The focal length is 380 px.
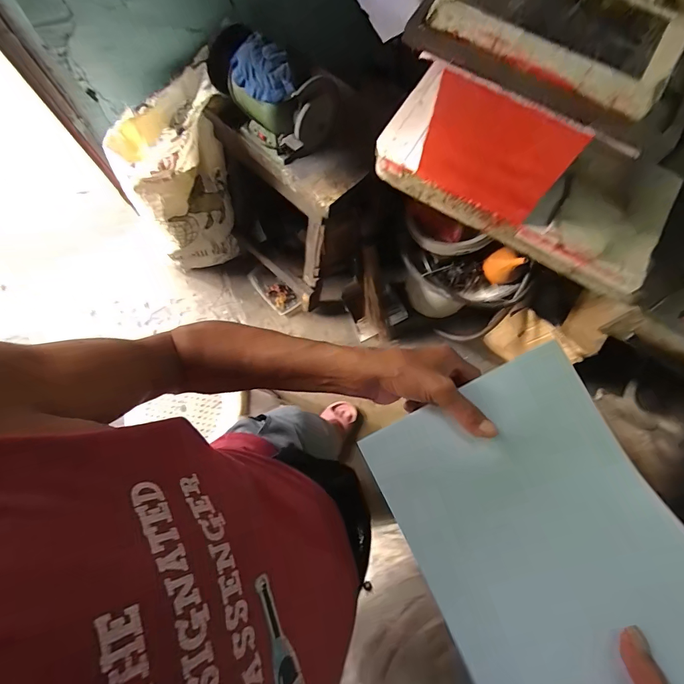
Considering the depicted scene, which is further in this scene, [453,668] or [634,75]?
[453,668]

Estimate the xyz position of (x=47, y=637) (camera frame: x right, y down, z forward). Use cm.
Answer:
(-11.8, 11.8, 15.2)

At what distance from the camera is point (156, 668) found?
0.175m

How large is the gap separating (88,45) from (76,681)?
1.367m

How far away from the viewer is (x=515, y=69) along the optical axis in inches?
19.15

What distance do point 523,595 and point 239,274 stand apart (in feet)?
5.110

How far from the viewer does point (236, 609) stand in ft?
0.749

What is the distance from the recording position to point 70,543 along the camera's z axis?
179mm

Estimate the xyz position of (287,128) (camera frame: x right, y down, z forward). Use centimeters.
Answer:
(-12.7, -49.8, 88.8)

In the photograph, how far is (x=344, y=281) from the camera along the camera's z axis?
5.228ft

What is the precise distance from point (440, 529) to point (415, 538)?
24 millimetres

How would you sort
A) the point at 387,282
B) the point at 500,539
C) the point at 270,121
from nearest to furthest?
the point at 500,539 < the point at 270,121 < the point at 387,282

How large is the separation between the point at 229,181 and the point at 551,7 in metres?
0.991

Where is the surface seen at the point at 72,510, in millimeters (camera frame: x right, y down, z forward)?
(-135, 85, 190)

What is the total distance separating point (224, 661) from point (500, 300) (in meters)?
1.162

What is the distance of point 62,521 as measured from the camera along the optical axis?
0.184 meters

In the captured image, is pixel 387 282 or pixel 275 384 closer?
pixel 275 384

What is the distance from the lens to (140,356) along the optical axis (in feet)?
1.169

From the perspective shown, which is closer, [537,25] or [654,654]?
[654,654]

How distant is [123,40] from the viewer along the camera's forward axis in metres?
1.013

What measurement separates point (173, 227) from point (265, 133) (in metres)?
0.460

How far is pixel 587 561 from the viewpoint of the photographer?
323 mm

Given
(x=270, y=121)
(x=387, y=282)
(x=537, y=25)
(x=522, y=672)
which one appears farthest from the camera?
(x=387, y=282)
